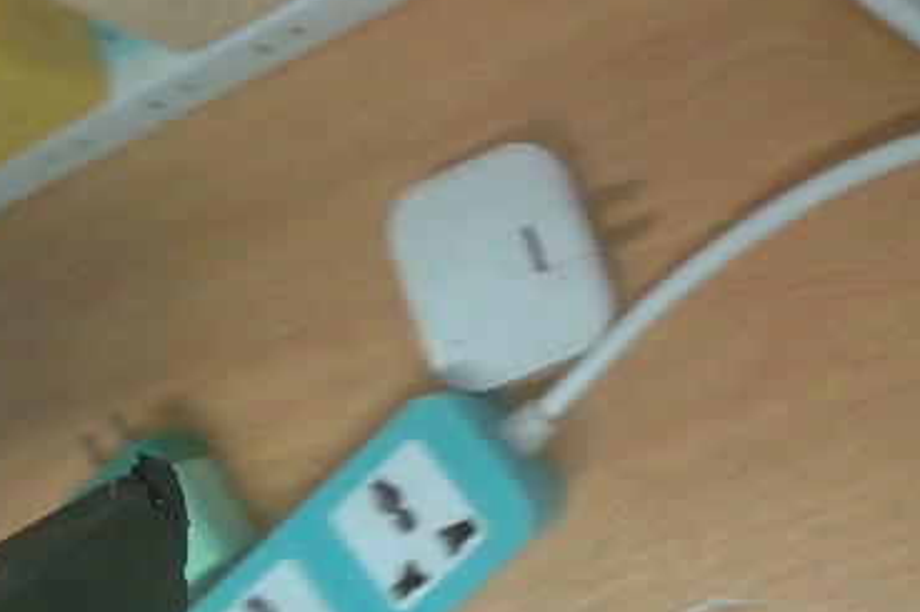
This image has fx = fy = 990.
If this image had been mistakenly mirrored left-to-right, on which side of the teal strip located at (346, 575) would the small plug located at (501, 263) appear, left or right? Left
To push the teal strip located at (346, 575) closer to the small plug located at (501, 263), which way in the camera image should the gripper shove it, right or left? Right
